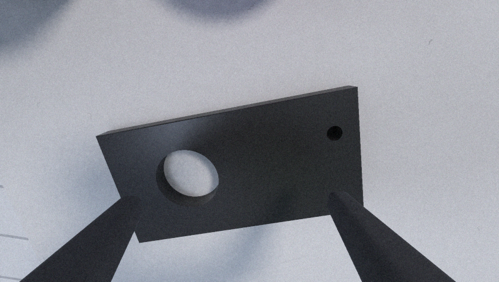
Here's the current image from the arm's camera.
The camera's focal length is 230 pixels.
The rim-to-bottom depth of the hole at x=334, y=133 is 0.01 m.
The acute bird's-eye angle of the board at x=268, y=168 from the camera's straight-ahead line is 75 degrees.
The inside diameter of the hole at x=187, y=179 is 0.04 m.
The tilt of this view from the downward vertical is 17 degrees.
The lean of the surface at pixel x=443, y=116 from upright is 90 degrees.
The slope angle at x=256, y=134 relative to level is 0 degrees.
